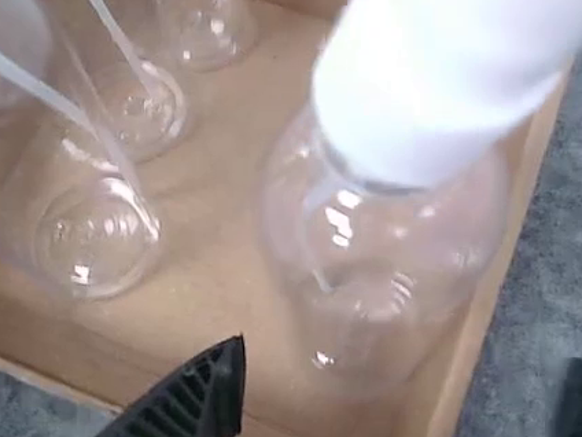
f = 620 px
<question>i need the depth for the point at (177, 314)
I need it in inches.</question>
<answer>7.6 inches</answer>
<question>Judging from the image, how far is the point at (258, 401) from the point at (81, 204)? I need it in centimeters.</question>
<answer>9.0 centimeters</answer>
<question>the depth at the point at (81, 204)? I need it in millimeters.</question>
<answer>211 millimeters</answer>
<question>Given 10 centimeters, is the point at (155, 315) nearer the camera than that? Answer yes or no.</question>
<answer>No</answer>
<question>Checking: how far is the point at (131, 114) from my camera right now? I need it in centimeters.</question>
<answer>22.6 centimeters</answer>
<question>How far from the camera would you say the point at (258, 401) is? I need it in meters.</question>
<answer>0.180 meters</answer>
